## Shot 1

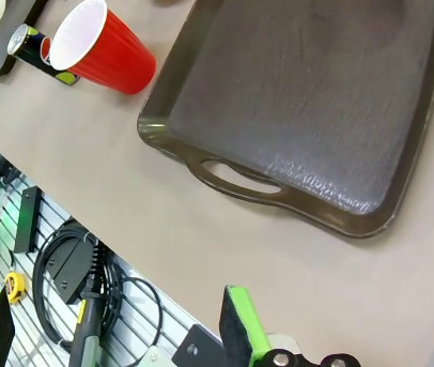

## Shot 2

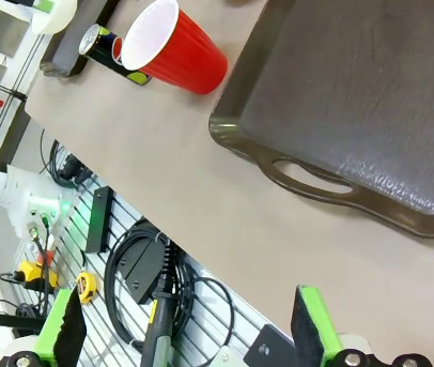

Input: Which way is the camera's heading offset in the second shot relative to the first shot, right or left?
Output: Left.
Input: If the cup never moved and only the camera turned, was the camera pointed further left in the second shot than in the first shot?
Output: Yes.
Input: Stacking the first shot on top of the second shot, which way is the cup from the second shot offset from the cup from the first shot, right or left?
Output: Right.
